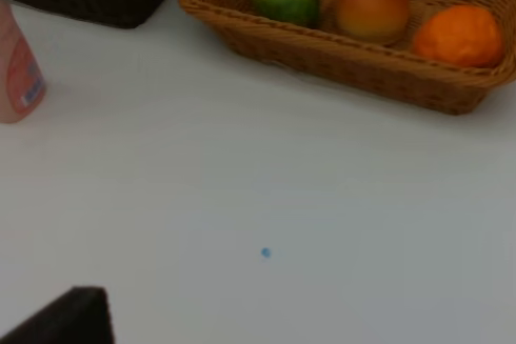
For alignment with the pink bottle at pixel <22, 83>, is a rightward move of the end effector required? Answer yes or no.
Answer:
No.
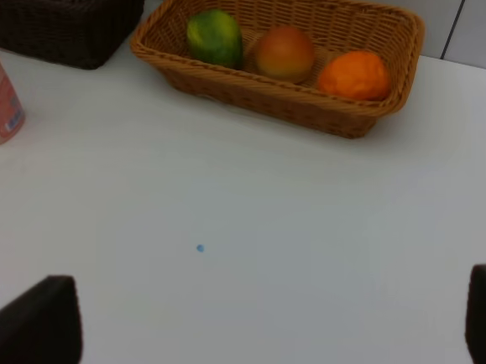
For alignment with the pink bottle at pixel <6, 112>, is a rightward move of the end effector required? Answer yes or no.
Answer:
No.
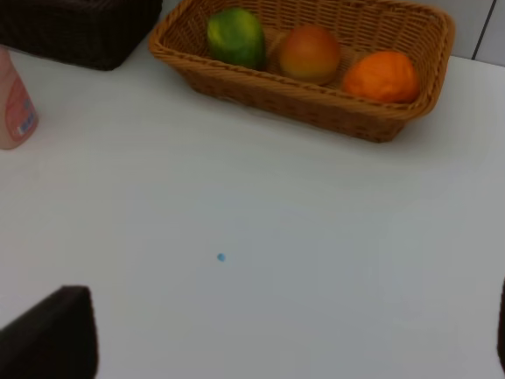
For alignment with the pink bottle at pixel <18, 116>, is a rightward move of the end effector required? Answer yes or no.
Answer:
No.
